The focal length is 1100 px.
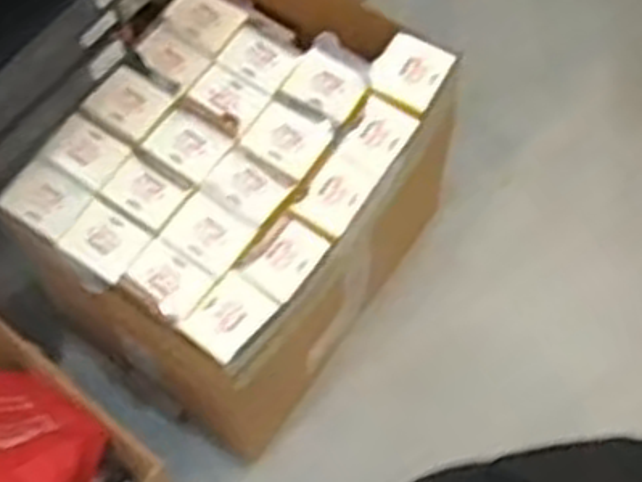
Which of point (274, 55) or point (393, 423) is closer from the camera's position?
point (274, 55)

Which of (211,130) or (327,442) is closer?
(211,130)

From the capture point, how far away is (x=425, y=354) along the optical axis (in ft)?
4.62

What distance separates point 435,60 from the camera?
1136mm

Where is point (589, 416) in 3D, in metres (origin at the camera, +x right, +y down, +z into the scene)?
(0.336, 0.221, 1.410)

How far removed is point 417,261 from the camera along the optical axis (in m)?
1.40

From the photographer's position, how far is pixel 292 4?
123.9 centimetres

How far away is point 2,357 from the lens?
1169 millimetres

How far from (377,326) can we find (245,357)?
0.39m

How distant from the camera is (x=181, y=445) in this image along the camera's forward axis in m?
1.43

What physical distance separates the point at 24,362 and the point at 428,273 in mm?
517

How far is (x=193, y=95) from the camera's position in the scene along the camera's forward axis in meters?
1.13

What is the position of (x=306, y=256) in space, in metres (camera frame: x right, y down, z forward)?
(-0.014, 0.015, 1.065)

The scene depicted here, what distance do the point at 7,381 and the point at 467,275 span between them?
0.59 m

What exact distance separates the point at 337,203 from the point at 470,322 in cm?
39.6

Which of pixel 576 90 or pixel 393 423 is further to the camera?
pixel 576 90

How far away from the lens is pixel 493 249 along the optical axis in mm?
1404

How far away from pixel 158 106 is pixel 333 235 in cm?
23.0

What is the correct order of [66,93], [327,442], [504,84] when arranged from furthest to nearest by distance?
[504,84] > [327,442] > [66,93]

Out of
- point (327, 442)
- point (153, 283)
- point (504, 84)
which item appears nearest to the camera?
point (153, 283)

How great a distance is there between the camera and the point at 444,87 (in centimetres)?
113.5

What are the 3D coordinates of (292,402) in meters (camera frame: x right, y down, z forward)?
(-0.036, 0.199, 1.363)

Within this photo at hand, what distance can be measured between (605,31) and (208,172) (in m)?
0.80
